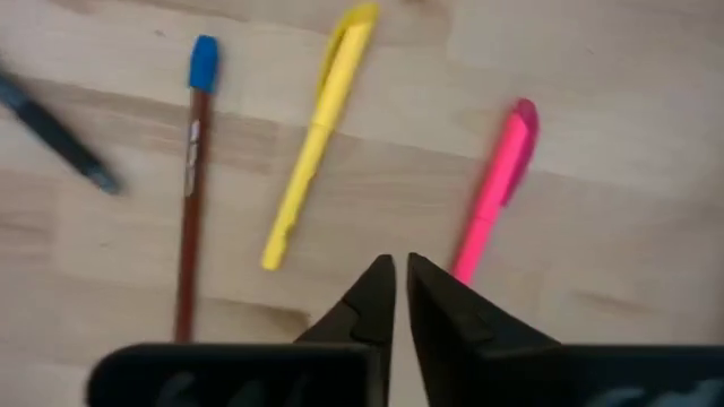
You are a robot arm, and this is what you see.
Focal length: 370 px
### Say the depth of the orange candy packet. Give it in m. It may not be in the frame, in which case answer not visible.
not visible

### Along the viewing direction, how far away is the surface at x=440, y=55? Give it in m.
0.190 m

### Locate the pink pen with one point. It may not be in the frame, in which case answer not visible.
x=496, y=193

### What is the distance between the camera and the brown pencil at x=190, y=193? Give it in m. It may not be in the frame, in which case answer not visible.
0.179 m

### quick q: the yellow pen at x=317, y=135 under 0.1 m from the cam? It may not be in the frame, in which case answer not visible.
no

